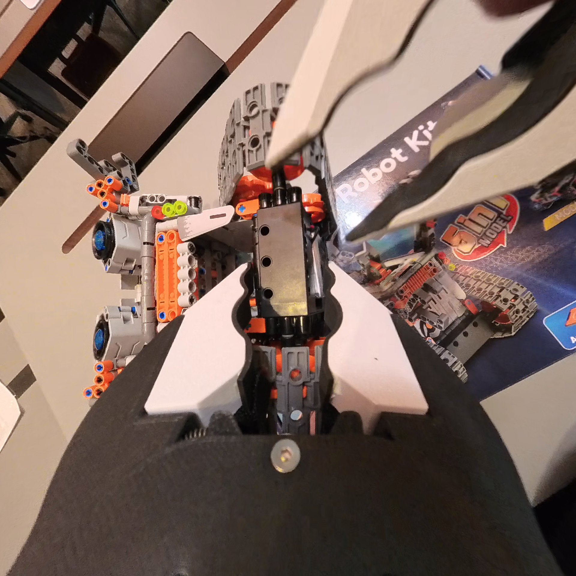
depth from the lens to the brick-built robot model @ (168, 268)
around 14.8 cm
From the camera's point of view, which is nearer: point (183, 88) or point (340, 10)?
point (340, 10)
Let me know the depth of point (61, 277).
around 37.5 cm
